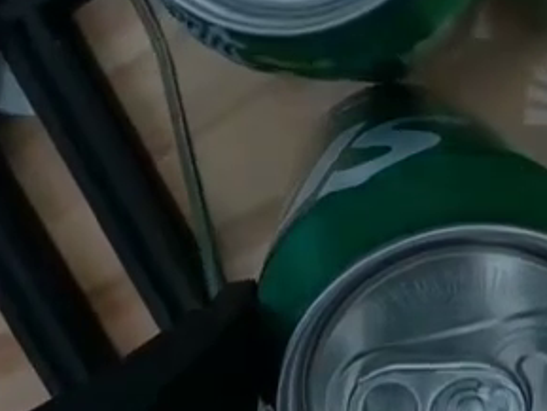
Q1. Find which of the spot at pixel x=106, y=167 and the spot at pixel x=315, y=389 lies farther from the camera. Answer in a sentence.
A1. I'd go with the spot at pixel x=106, y=167.

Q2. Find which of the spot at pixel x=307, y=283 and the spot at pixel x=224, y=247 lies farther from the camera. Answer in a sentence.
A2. I'd go with the spot at pixel x=224, y=247.

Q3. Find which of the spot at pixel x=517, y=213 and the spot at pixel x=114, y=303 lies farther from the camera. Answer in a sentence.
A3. I'd go with the spot at pixel x=114, y=303.

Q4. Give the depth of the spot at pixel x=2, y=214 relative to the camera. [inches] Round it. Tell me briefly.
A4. Looks like 10 inches.

